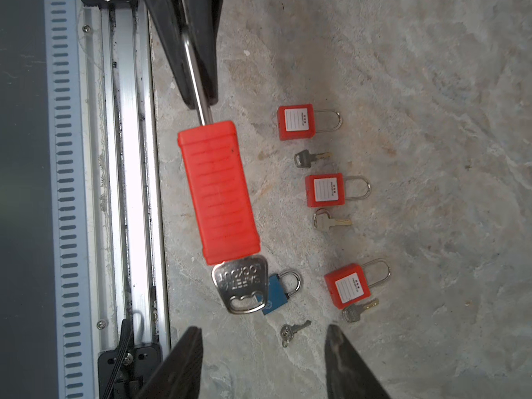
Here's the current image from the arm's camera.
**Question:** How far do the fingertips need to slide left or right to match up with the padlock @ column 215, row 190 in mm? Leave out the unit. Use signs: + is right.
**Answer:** -13

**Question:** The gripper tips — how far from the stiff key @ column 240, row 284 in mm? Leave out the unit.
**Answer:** 20

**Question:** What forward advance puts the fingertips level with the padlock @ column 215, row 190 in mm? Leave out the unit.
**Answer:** 20

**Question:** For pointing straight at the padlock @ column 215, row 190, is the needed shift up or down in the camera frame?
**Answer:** up

